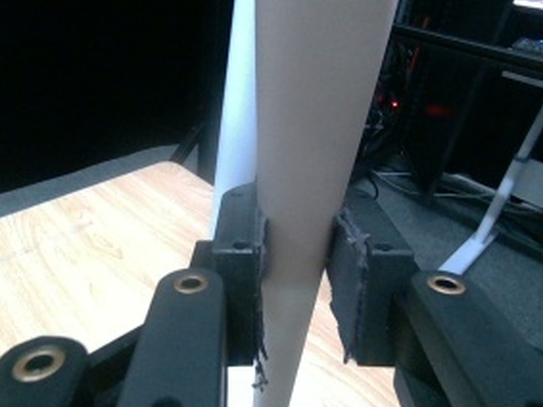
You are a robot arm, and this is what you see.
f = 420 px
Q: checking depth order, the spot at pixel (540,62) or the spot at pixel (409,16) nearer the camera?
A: The spot at pixel (540,62).
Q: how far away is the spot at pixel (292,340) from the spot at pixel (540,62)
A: About 92.7 centimetres.
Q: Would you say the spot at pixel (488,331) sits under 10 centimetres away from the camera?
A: Yes.
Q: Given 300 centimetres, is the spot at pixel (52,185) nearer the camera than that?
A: Yes.
